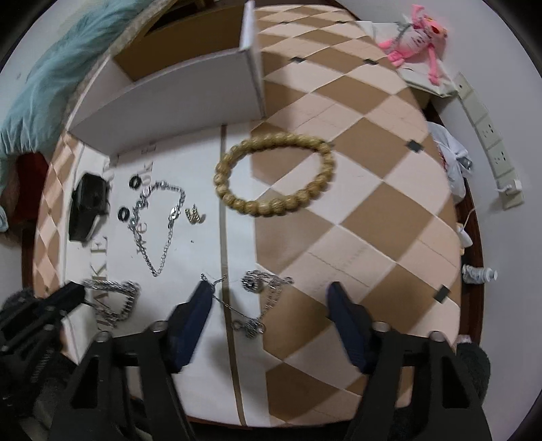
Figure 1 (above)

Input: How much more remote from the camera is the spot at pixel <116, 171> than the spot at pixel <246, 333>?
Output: 0.039 meters
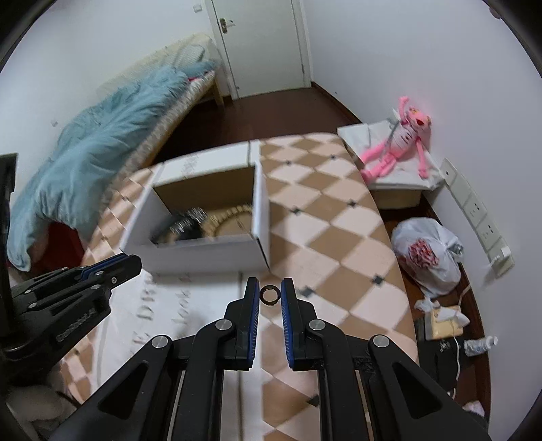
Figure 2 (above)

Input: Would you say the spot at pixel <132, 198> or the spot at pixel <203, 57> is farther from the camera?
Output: the spot at pixel <203, 57>
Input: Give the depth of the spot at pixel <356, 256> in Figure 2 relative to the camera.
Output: 0.237 meters
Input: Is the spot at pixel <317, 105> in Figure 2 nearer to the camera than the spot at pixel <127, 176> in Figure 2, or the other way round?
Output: the spot at pixel <127, 176> in Figure 2
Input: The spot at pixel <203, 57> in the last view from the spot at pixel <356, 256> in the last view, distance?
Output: 2.306 meters
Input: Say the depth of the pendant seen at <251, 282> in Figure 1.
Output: 0.135 meters
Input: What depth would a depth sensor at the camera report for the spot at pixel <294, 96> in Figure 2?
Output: 1.848 meters
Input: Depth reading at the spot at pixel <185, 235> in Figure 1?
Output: 0.146 meters
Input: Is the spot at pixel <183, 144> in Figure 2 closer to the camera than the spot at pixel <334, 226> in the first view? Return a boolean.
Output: false
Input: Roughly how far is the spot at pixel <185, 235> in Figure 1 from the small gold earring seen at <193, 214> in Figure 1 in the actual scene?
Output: 0.017 meters
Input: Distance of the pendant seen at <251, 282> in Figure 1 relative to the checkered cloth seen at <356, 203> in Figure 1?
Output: 0.089 meters
